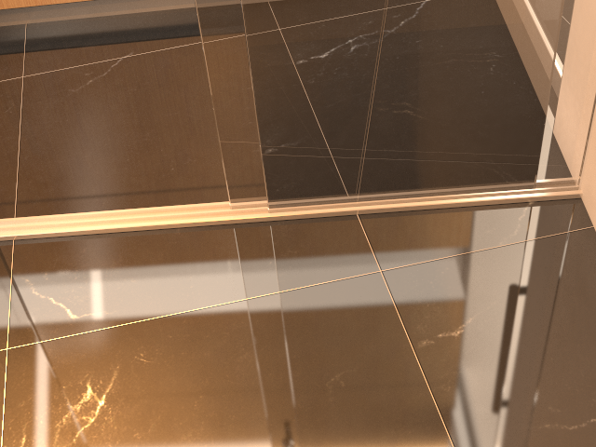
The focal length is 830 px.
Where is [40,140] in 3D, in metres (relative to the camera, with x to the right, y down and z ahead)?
(-0.88, -0.28, 2.76)

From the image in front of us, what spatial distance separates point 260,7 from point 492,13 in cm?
55

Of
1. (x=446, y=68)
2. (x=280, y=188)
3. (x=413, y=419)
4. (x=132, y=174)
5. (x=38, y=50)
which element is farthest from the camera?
(x=38, y=50)

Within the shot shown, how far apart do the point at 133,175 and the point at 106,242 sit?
0.30 m

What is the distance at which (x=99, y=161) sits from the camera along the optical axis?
2.65 metres

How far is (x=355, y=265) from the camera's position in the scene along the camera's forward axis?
2238 mm

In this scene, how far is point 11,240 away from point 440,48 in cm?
134

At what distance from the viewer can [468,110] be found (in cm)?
216

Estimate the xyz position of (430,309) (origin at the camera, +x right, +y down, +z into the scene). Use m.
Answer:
(0.33, 0.22, 2.11)

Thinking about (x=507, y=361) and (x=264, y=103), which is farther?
(x=264, y=103)

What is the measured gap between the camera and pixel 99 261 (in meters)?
2.32

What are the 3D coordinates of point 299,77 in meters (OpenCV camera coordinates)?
(0.00, -0.37, 2.07)

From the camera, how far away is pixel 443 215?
2356 mm

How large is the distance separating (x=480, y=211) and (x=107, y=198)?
1.11 m

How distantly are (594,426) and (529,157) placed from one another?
75cm

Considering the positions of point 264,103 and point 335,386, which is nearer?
point 335,386

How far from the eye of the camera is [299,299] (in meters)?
2.17

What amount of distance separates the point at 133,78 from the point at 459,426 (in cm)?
177

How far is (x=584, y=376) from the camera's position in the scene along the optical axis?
1941 millimetres

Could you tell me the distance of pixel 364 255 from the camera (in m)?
2.26

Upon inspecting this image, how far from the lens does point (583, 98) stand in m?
2.15

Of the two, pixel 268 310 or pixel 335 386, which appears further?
pixel 268 310

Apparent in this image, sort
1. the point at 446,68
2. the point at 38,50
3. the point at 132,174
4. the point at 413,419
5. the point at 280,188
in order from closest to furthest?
the point at 413,419 < the point at 446,68 < the point at 280,188 < the point at 132,174 < the point at 38,50
